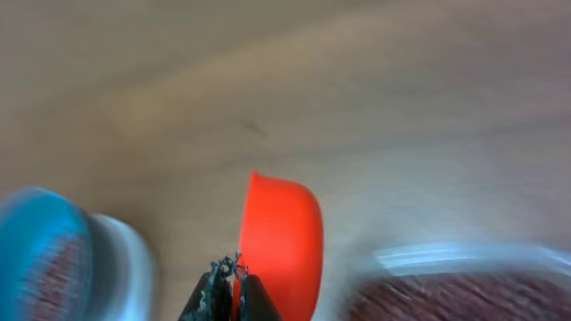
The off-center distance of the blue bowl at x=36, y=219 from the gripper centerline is twenty-one centimetres left.
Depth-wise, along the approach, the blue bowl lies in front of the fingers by twenty-four centimetres.
